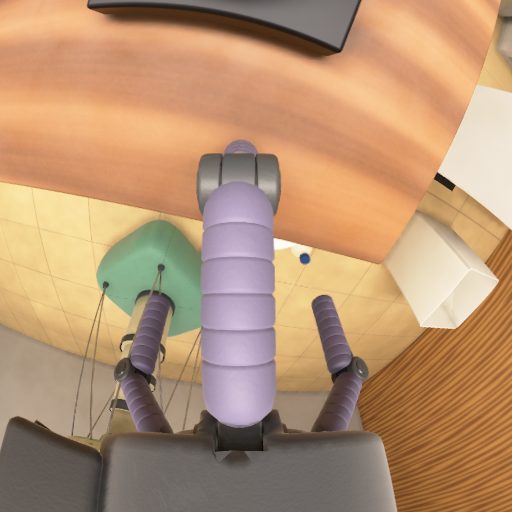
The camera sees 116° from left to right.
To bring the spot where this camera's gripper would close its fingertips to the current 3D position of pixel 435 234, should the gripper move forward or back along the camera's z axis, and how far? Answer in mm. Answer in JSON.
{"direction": "forward", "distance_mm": 717}

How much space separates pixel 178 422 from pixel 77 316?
3.624ft

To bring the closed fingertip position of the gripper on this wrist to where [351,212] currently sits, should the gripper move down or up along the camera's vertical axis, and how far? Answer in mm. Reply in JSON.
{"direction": "up", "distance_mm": 25}

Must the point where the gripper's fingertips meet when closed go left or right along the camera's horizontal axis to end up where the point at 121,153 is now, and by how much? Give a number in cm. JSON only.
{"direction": "left", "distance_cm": 4.9}

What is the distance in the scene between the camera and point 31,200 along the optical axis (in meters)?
0.855

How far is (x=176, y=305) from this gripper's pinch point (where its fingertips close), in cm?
96.1

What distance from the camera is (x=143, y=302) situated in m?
0.905

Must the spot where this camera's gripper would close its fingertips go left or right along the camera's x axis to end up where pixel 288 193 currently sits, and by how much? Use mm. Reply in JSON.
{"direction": "right", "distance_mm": 22}

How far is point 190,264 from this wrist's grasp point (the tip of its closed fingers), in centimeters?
87.0

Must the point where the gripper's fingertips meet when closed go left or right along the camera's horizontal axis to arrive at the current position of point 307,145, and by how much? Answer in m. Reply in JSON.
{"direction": "right", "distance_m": 0.029}

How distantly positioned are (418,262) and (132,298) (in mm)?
1227

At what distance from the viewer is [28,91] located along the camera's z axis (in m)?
0.064

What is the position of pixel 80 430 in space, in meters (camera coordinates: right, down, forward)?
(-1.319, 1.311, 1.254)

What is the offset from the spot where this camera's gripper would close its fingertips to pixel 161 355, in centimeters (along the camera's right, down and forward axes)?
(-32.9, 35.0, 68.0)

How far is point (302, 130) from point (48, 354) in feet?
8.334

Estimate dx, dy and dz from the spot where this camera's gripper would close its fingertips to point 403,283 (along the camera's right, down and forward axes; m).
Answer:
(0.662, 0.117, 0.856)

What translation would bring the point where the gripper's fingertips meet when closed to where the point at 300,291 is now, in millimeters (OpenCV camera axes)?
(236, 177, 1143)

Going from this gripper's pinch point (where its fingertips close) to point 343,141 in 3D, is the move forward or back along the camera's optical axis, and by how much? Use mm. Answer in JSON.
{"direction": "back", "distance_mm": 39}

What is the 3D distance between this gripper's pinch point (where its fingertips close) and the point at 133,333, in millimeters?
812

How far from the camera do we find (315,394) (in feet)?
7.118
